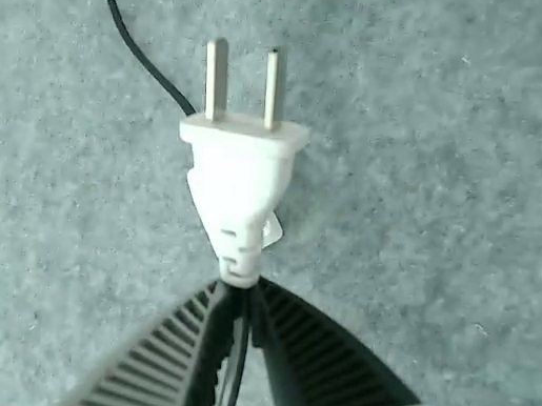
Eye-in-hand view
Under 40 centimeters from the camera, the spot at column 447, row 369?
Yes
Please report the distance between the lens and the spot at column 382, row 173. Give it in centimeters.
Approximately 20 centimeters
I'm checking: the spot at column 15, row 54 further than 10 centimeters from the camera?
Yes
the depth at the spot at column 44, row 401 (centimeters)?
Approximately 24 centimeters
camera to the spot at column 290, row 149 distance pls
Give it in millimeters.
Approximately 102 millimeters
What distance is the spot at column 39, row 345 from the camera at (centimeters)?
Approximately 25 centimeters
